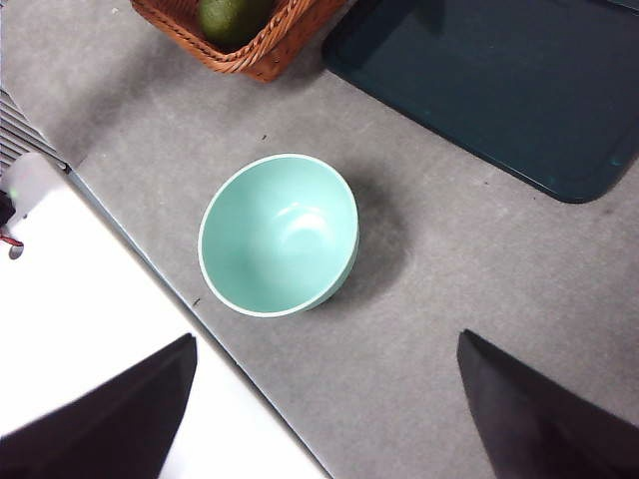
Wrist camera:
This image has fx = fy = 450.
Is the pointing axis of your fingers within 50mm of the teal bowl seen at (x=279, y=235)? no
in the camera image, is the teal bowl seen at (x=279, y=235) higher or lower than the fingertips Higher.
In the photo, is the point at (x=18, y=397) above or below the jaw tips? Below.
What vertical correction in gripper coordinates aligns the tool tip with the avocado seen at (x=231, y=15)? Up 4.4in.
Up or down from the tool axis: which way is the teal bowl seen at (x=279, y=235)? Down.
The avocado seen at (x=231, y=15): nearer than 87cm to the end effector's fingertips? yes
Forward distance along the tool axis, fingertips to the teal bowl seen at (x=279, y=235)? Roughly 9.4in.
